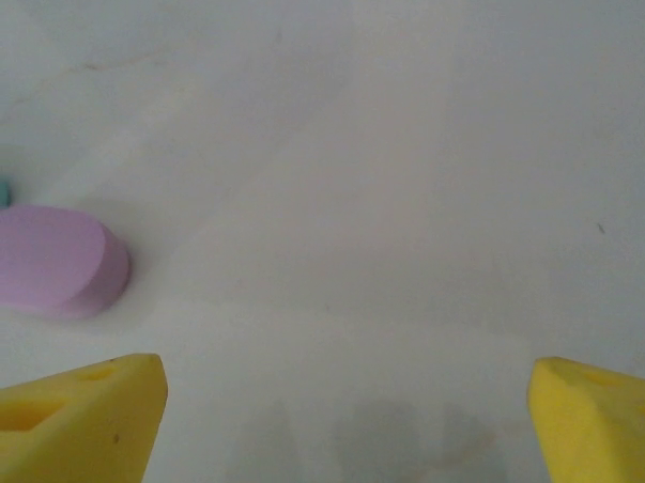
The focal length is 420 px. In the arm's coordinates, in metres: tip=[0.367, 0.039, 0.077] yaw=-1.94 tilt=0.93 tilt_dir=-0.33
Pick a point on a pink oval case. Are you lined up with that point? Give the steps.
Pink oval case: pixel (62, 263)
Going straight down, the gripper lands at: (353, 399)
Gap right in the image ≈ -0.106 m
Gap up in the image ≈ 0.044 m
Image right, in the arm's axes = (cos(yaw), sin(yaw)) = (cos(-1.94), sin(-1.94)) = (-0.361, -0.933)
Image up, in the arm's axes = (-sin(yaw), cos(yaw)) = (0.933, -0.361)
Move = gap right × image right + gap up × image up = -0.106 × (-0.361, -0.933) + 0.044 × (0.933, -0.361) = (0.079, 0.083) m
New position = tip + move = (0.367, 0.039) + (0.079, 0.083) = (0.446, 0.122) m
Distance to move = √(0.079² + 0.083²) = 0.115 m
Lined up (within 0.02 m)? 0.115 ≥ 0.02, so no
